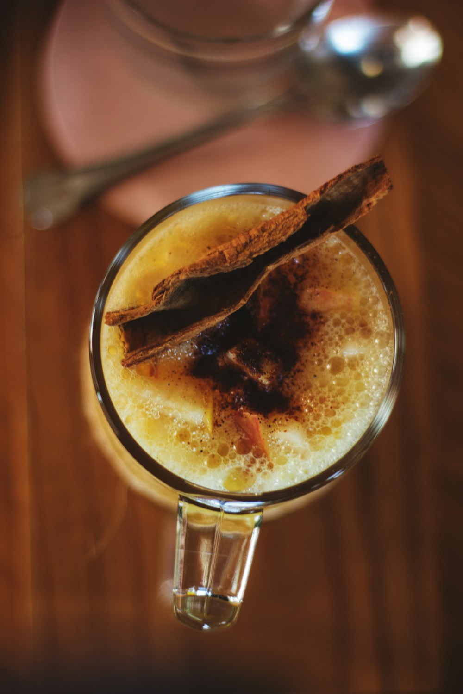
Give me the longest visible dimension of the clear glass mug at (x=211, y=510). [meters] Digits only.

0.112

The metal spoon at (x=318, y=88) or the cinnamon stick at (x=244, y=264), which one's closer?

cinnamon stick

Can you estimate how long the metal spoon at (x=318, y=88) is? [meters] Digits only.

0.147

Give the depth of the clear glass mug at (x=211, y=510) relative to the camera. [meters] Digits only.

0.227

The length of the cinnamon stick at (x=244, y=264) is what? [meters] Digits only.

0.074

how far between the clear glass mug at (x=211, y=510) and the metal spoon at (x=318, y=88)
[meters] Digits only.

0.150

